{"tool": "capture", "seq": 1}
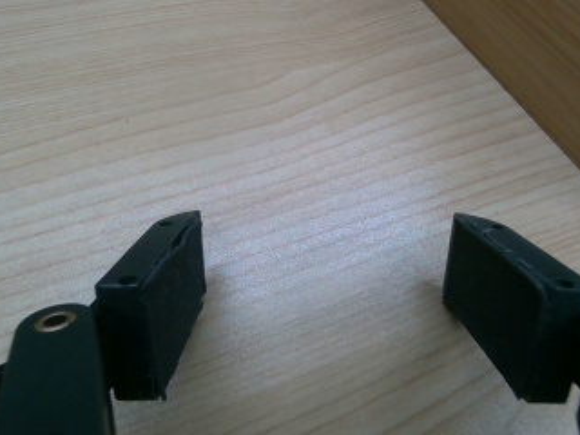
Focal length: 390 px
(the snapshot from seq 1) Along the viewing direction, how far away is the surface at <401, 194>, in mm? 122 mm
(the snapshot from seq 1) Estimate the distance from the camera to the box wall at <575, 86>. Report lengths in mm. 119 mm
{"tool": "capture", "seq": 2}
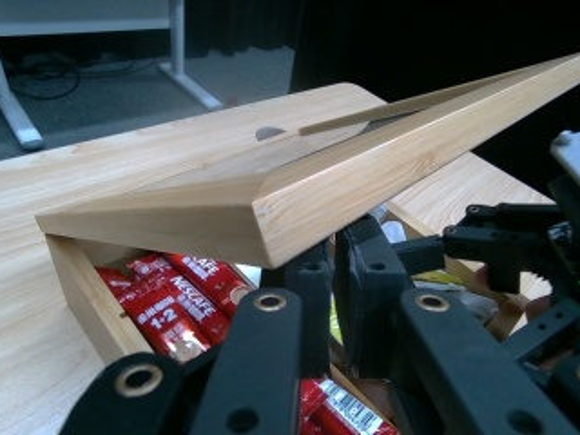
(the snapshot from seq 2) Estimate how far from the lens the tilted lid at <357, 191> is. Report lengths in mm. 87 mm
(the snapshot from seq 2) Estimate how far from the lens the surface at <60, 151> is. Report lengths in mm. 406 mm
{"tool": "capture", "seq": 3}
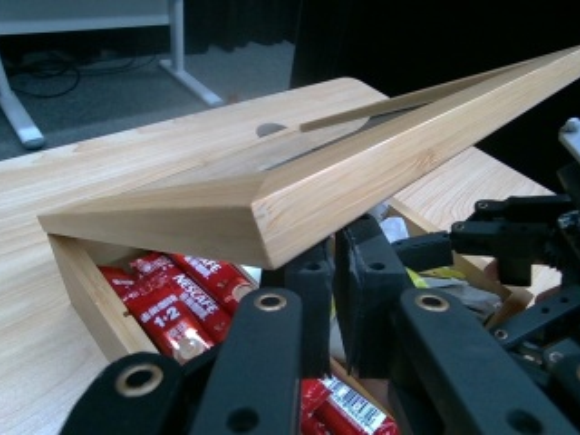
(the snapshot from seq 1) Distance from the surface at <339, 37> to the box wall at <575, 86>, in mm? 85 mm
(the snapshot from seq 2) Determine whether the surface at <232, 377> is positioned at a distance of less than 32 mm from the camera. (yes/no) no
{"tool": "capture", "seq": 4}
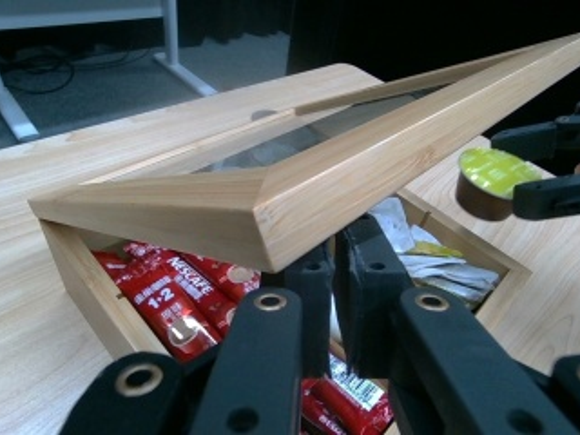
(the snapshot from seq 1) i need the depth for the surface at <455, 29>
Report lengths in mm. 159 mm
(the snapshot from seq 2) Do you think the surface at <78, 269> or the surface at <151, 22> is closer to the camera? the surface at <78, 269>
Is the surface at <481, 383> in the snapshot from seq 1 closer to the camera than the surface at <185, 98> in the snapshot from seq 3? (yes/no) yes
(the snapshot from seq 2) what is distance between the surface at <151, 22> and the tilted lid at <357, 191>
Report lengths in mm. 2057 mm
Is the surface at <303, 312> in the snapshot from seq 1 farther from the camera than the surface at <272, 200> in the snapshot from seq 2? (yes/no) yes
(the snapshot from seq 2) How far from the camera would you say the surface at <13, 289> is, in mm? 285 mm
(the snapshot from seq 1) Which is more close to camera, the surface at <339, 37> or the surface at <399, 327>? the surface at <399, 327>
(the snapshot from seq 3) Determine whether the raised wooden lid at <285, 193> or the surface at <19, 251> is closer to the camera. the raised wooden lid at <285, 193>
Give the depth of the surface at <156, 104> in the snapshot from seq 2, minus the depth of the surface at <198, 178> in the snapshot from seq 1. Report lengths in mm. 1664 mm
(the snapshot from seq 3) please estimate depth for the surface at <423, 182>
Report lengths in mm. 490 mm
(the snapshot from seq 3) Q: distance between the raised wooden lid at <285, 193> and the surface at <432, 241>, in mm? 184 mm
